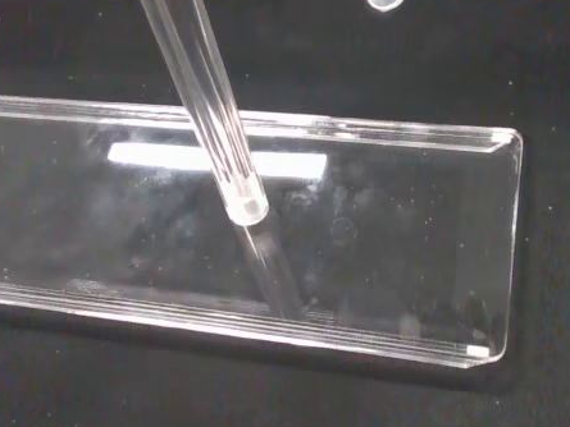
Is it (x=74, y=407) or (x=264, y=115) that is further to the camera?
(x=264, y=115)

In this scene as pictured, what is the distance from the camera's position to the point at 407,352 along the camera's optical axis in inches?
10.39

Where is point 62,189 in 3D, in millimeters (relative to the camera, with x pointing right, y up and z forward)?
(-93, 10, 328)

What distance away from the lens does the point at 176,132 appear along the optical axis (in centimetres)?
33.5

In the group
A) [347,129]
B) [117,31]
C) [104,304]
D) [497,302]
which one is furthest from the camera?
[117,31]

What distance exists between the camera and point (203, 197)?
313 millimetres

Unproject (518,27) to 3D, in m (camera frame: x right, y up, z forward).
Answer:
(0.101, 0.081, 0.338)

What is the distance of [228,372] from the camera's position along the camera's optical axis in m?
0.272

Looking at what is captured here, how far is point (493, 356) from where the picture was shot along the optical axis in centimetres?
25.8

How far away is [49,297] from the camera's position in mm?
300

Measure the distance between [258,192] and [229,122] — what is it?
4.5 cm

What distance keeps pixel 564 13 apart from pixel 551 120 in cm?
6.0

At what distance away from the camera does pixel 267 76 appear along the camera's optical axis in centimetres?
34.8

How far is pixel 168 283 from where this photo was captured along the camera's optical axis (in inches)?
11.57

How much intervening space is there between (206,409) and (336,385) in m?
0.045

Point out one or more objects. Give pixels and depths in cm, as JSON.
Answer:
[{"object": "stand rod", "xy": [205, 100], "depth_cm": 24.1}, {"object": "base plate", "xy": [407, 235], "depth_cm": 28.7}]

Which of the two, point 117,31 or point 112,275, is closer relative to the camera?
point 112,275

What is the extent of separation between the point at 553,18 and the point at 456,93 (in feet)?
0.191
